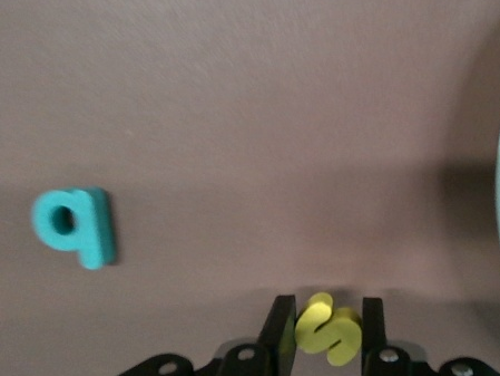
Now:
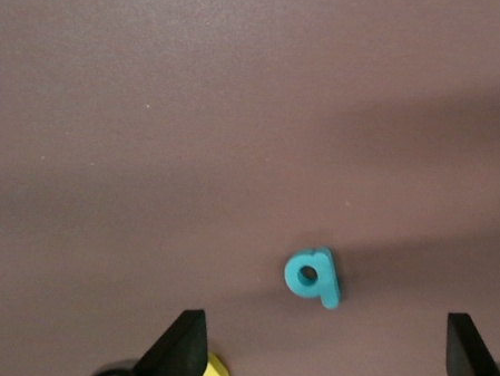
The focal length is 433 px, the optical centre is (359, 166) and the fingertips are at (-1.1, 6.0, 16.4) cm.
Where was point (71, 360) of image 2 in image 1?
out of view
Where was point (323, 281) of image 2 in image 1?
[84, 232]
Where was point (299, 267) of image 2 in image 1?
[53, 207]
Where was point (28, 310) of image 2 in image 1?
out of view
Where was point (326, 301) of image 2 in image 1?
[85, 260]
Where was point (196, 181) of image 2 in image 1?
out of view
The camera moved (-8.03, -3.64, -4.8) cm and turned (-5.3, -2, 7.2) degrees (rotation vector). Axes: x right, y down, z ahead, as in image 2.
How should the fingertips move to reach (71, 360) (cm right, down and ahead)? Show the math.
Same point in image 1: out of view, so can't triangulate
Depth by eye ~ 24.9 cm
Right of the camera ~ -16.8 cm
Down from the camera ~ 11.3 cm
Offset = (right, down, depth) - fingertips = (-16.8, 11.3, 24.9) - (-1.1, 6.0, 16.4) = (-15.7, 5.3, 8.5) cm
Between the fingers? no
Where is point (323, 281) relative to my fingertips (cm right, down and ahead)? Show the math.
Same point in image 1: (84, 232)
Lens distortion: small
Without the rotation = (84, 232) rotated by (5.3, 2, -7.2) degrees = (116, 222)
Parallax in x = 116 - 323 = -207 px
Pixels from centre = 116 - 359 = -243 px
Depth = (focal length * move right - pixels from centre * move ahead) / parallax = (433 * (-8.03) - (-243) * (-4.8)) / (-207) = (-3476.99 - 1166.4) / (-207) = -4643.39 / (-207) = 22.4 cm
Right of the camera = (x - centre x) * depth / focal length = (323 - 359) * 22.4 / 433 = -1.9 cm
Down from the camera = (y - centre y) * depth / focal length = (281 - 166) * 22.4 / 433 = 5.9 cm
Offset = (right, down, depth) - fingertips = (-1.9, 5.9, 22.4) - (-1.1, 6.0, 16.4) = (-0.8, -0.1, 6.0) cm
Between the fingers? no
